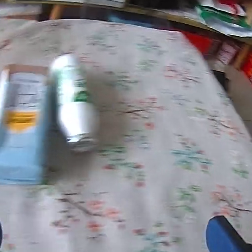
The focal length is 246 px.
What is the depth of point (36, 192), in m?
0.200
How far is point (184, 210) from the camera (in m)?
0.218
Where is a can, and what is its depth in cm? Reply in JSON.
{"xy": [74, 103], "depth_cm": 22.0}
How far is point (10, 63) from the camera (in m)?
0.279
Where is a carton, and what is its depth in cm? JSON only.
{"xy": [19, 131], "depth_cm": 19.1}
